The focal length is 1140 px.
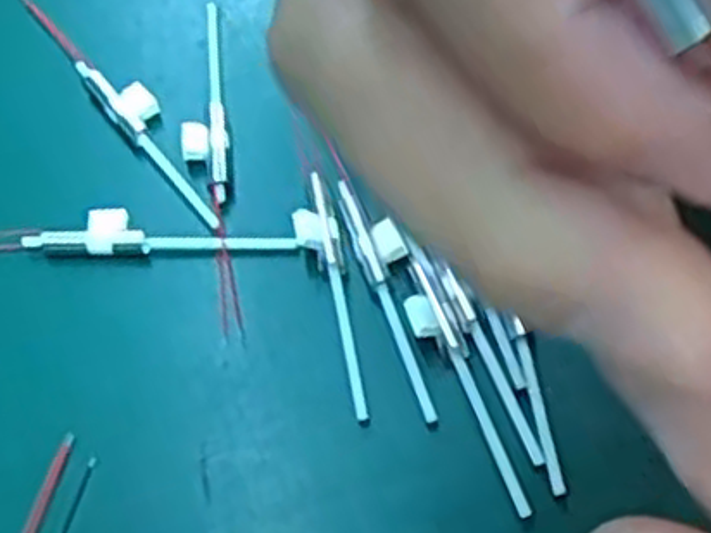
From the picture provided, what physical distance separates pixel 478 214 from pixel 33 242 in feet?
0.57

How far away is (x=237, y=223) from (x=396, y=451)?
65mm

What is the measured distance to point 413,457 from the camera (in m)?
0.22

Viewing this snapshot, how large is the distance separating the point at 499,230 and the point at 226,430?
5.62 inches

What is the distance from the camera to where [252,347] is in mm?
240

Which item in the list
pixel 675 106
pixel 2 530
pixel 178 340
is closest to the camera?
pixel 675 106

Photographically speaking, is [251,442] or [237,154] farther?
[237,154]

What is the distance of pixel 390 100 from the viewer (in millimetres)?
101

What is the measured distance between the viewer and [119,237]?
0.25 metres

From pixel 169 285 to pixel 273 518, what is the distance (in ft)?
0.19

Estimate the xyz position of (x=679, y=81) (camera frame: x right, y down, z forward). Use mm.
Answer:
(25, -14, 87)

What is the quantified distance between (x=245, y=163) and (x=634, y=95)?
0.590 feet

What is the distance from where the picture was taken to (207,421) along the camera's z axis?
231 mm

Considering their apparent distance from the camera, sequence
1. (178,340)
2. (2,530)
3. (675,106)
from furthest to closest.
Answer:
(178,340) > (2,530) > (675,106)

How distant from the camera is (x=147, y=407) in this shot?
0.23m

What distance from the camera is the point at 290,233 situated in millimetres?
250

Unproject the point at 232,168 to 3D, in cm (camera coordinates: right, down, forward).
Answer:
(-2.8, -2.2, 26.1)

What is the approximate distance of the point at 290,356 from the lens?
238mm

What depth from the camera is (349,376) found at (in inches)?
9.20

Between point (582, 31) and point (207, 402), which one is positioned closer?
point (582, 31)

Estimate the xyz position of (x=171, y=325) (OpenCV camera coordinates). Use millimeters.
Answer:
(-39, 13, 244)

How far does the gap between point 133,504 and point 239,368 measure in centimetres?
3.6
